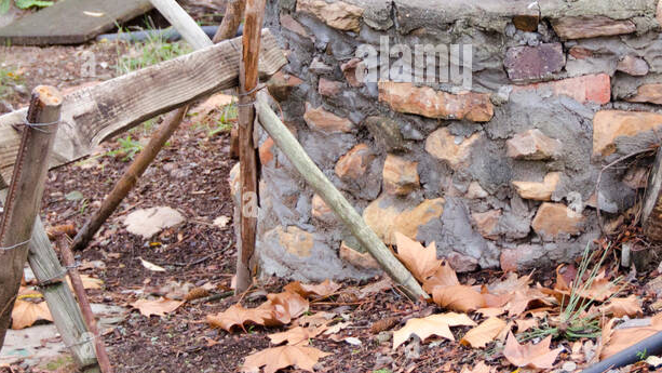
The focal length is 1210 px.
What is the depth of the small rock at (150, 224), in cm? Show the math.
Endpoints: (127, 232), (176, 209)
Real size ~ 20.7 cm
Size in pixels = sqrt((176 - 127)**2 + (232 - 209)**2) = 54 px
Distance = focal length * real size / size in pixels = 1210 * 20.7 / 54 = 463.8 cm
